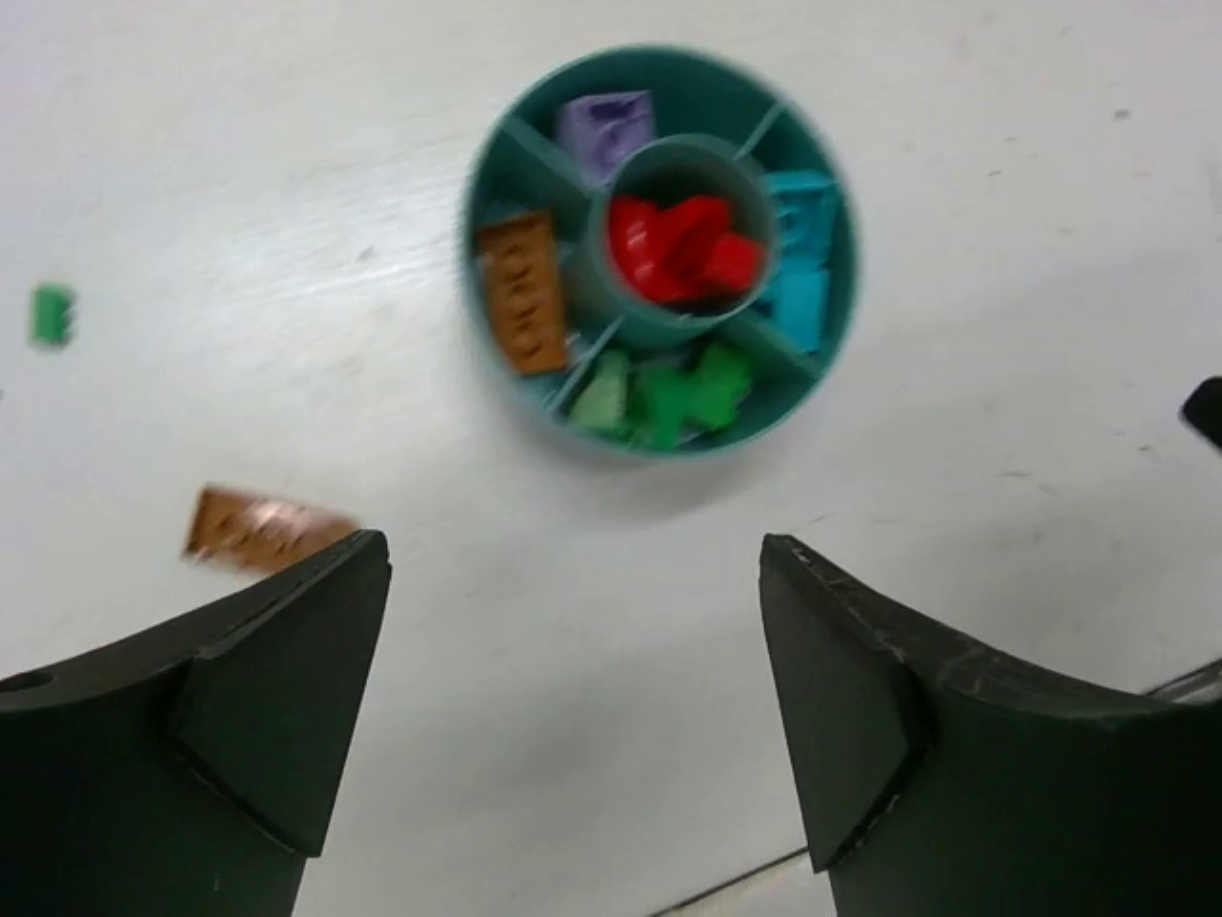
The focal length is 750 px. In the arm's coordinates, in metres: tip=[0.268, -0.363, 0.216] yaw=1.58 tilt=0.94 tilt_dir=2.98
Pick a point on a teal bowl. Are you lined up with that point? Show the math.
Teal bowl: pixel (711, 104)
Where the gripper would land if it went straight down: (491, 517)
Error right in the picture ≈ 0.077 m
Error up in the picture ≈ 0.161 m
Picture right, in the arm's axes = (cos(yaw), sin(yaw)) = (cos(1.58), sin(1.58)) = (-0.009, 1.000)
Picture up, in the arm's axes = (-sin(yaw), cos(yaw)) = (-1.000, -0.009)
Move = error right × picture right + error up × picture up = 0.077 × (-0.009, 1.000) + 0.161 × (-1.000, -0.009) = (-0.162, 0.076) m
New position = tip + move = (0.268, -0.363) + (-0.162, 0.076) = (0.106, -0.287) m
Length of the move = √((-0.162)² + 0.076²) = 0.179 m
Lined up (within 0.02 m)? 0.179 ≥ 0.02, so no
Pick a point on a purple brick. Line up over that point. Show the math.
Purple brick: pixel (604, 128)
Where the gripper would land if it went straight down: (491, 517)
Error right in the picture ≈ 0.036 m
Error up in the picture ≈ 0.150 m
Picture right, in the arm's axes = (cos(yaw), sin(yaw)) = (cos(1.58), sin(1.58)) = (-0.009, 1.000)
Picture up, in the arm's axes = (-sin(yaw), cos(yaw)) = (-1.000, -0.009)
Move = error right × picture right + error up × picture up = 0.036 × (-0.009, 1.000) + 0.150 × (-1.000, -0.009) = (-0.150, 0.035) m
New position = tip + move = (0.268, -0.363) + (-0.150, 0.035) = (0.118, -0.328) m
Length of the move = √((-0.150)² + 0.035²) = 0.154 m
Already lined up (within 0.02 m)? 0.154 ≥ 0.02, so no
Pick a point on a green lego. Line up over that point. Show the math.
Green lego: pixel (52, 300)
Where the gripper would land if it went straight down: (491, 517)
Error right in the picture ≈ -0.185 m
Error up in the picture ≈ 0.093 m
Picture right, in the arm's axes = (cos(yaw), sin(yaw)) = (cos(1.58), sin(1.58)) = (-0.009, 1.000)
Picture up, in the arm's axes = (-sin(yaw), cos(yaw)) = (-1.000, -0.009)
Move = error right × picture right + error up × picture up = -0.185 × (-0.009, 1.000) + 0.093 × (-1.000, -0.009) = (-0.091, -0.186) m
New position = tip + move = (0.268, -0.363) + (-0.091, -0.186) = (0.177, -0.549) m
Length of the move = √((-0.091)² + (-0.186)²) = 0.207 m
Already lined up (within 0.02 m)? 0.207 ≥ 0.02, so no
